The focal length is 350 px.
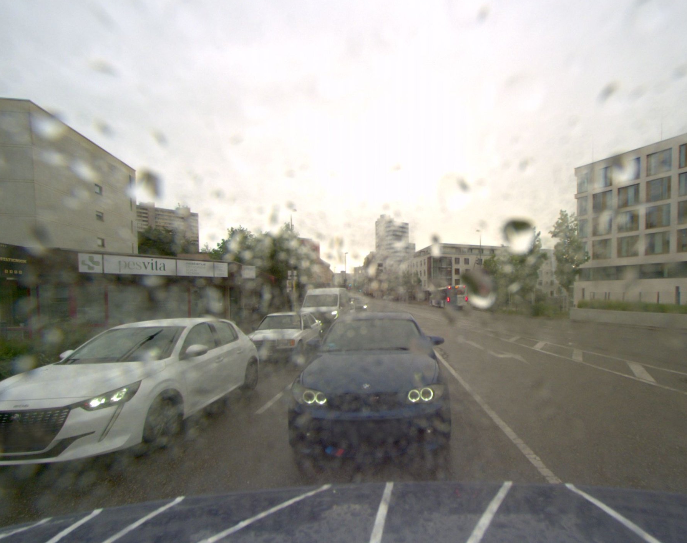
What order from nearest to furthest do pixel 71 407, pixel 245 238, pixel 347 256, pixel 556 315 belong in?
pixel 71 407 → pixel 556 315 → pixel 245 238 → pixel 347 256

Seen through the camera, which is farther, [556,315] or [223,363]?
[556,315]

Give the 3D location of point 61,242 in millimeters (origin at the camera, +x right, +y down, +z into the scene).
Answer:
(-24163, -2255, 34775)

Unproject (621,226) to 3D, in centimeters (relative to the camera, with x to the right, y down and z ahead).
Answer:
(3706, -613, 4261)

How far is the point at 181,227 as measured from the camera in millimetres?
80684

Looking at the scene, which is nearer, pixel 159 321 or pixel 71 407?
pixel 71 407

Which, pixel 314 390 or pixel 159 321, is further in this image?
pixel 159 321

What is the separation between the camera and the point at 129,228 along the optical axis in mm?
46076

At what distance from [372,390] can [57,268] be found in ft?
57.2

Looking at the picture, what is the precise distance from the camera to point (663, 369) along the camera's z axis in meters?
6.92

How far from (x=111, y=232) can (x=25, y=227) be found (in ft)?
33.5

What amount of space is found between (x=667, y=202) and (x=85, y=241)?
208ft

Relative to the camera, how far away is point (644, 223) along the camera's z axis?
39926mm

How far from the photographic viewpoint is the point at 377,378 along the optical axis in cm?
369

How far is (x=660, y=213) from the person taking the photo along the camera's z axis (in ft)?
127

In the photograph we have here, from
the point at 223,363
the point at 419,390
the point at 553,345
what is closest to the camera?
the point at 419,390

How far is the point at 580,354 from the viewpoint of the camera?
9.17m

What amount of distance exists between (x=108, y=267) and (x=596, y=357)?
19442mm

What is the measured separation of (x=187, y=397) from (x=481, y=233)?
4283 cm

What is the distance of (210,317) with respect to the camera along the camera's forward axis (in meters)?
23.8

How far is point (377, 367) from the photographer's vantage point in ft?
13.2

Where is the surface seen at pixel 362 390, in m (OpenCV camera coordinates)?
(0.21, 1.21, 3.44)

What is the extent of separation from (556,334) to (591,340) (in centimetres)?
202
